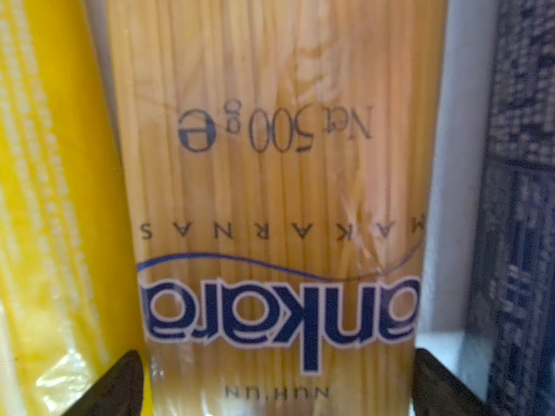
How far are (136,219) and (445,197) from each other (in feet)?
0.297

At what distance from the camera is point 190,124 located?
0.070 meters

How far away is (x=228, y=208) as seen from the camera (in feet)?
0.245

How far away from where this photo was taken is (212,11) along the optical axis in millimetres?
63

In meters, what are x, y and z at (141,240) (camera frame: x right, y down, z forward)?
(-0.035, 0.008, 0.078)

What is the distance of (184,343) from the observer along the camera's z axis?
0.084 metres

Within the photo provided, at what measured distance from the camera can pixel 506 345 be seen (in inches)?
3.24

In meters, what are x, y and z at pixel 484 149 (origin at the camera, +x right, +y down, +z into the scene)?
(0.061, -0.017, 0.092)

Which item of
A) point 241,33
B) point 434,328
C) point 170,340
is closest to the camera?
point 241,33

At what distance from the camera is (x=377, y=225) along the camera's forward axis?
77 millimetres

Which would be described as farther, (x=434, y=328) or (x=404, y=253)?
(x=434, y=328)

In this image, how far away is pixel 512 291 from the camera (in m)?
0.079

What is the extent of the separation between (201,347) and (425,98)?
82mm

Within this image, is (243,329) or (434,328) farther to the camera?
(434,328)

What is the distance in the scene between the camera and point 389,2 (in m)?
0.065

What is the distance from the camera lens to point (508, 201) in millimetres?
78

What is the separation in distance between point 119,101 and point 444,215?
0.322 ft

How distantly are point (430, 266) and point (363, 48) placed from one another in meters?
0.071

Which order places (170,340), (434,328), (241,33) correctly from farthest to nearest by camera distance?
(434,328), (170,340), (241,33)

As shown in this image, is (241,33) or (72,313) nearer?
(241,33)

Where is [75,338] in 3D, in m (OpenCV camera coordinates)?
(-0.059, 0.035, 0.089)

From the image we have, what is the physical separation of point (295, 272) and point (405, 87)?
0.161ft

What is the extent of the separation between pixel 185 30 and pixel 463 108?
7.9 cm
